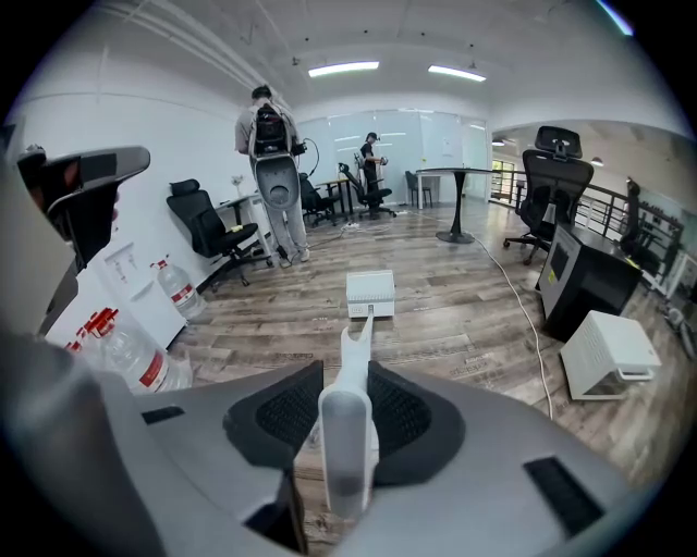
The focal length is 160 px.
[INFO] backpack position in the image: (x=268, y=163)
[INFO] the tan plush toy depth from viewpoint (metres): can't see any tan plush toy
